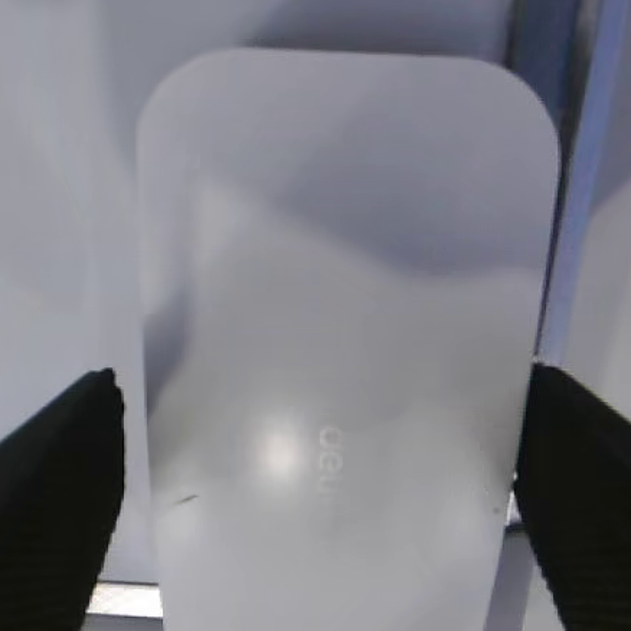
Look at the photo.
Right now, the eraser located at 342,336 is 1.8 cm from the gripper tips.
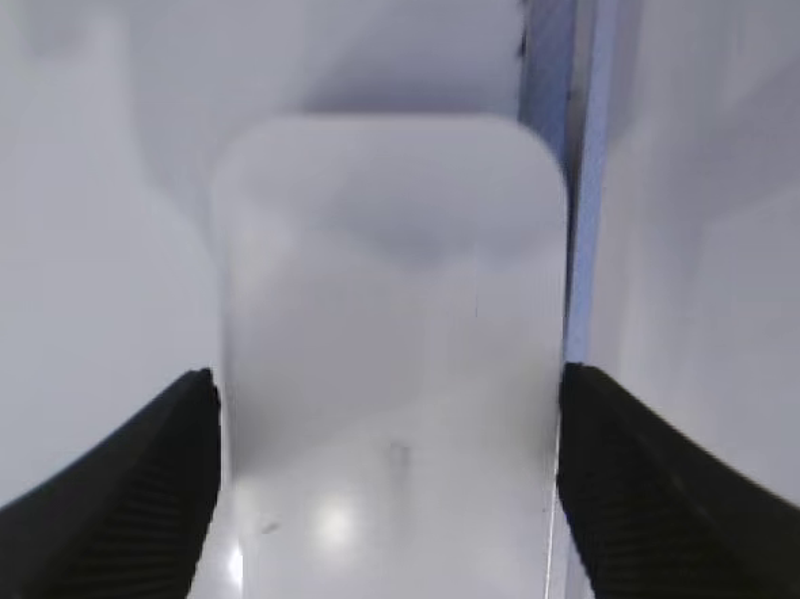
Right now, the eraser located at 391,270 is 2.6 cm from the gripper tips.
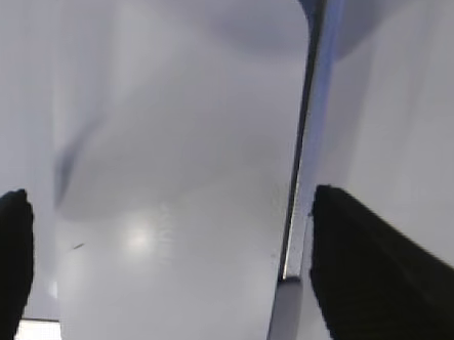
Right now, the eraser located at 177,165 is 1.5 cm from the gripper tips.
